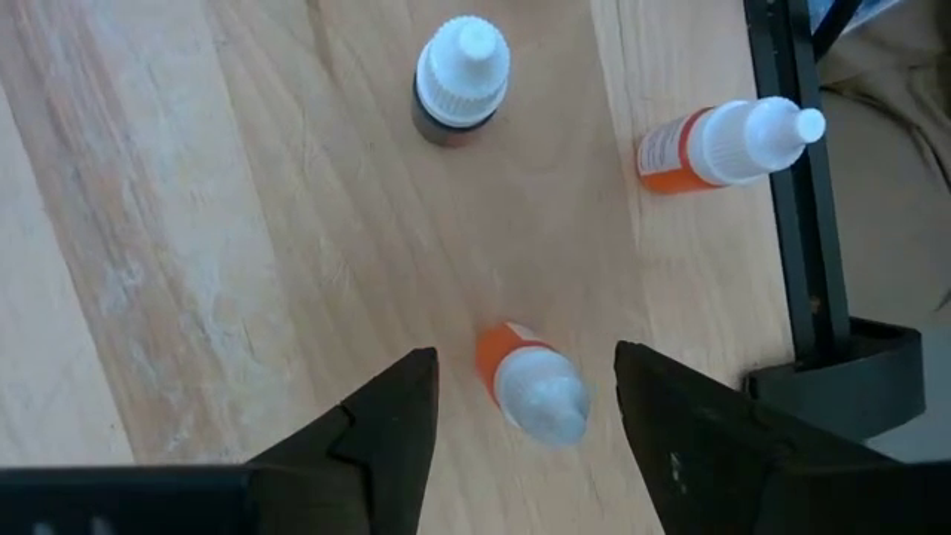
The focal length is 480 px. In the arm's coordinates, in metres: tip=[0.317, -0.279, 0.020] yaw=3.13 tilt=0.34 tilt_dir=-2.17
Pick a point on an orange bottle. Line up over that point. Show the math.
Orange bottle: pixel (531, 387)
Where the gripper would land: (523, 356)
Offset right in the image: about -0.003 m
Offset up in the image: about -0.002 m
Image right, in the arm's axes = (cos(yaw), sin(yaw)) = (cos(3.13), sin(3.13)) = (-1.000, 0.012)
Image up, in the arm's axes = (-sin(yaw), cos(yaw)) = (-0.012, -1.000)
Move = offset right * image right + offset up * image up = -0.003 * (-1.000, 0.012) + (-0.002) * (-0.012, -1.000) = (0.003, 0.002) m
Target = tip + move = (0.317, -0.279) + (0.003, 0.002) = (0.320, -0.277) m
Distance to move = sqrt(0.003^2 + 0.002^2) = 0.004 m
Lined up before moving (within 0.02 m)? 0.004 < 0.02, so yes
